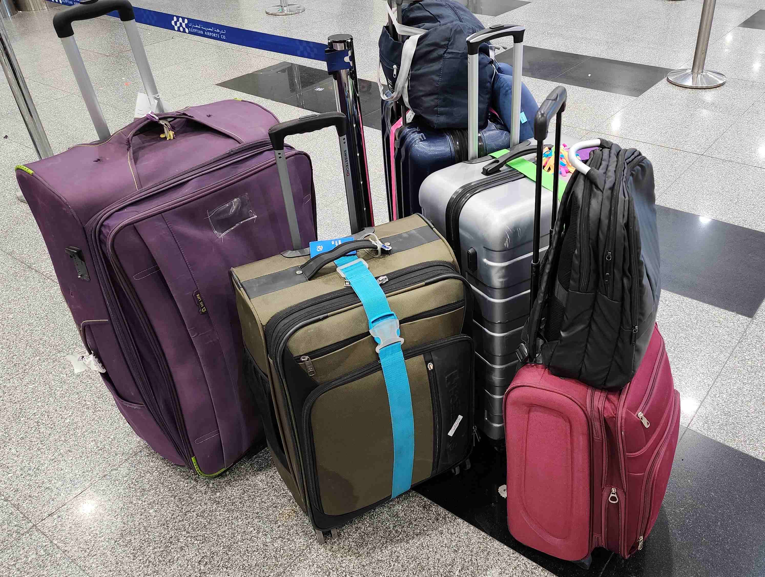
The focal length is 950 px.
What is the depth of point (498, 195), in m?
2.014
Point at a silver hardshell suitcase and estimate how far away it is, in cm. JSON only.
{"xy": [493, 236], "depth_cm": 196.5}
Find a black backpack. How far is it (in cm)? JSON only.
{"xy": [599, 275], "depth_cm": 176.0}
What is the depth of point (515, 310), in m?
2.080
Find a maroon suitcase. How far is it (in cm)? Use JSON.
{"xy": [587, 439], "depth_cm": 185.9}
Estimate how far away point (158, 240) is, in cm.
192.7
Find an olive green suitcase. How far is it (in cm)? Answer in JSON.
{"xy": [347, 370], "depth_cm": 190.6}
